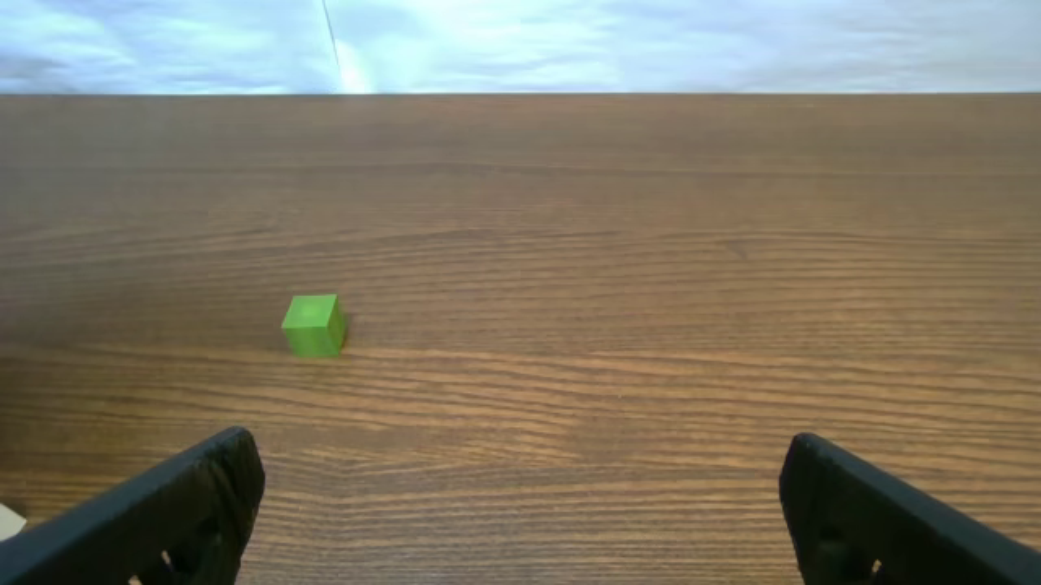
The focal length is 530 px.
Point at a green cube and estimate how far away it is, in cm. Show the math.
Pixel: (313, 322)
Edges: (282, 325), (347, 325)
Apparent size = 347 - 282 = 65 px
True size: about 3.7 cm
Depth = focal length * true size / apparent size = 530 * 3.7 / 65 = 30.2 cm
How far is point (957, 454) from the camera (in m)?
0.26
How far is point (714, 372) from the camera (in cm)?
30.5
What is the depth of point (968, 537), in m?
0.07
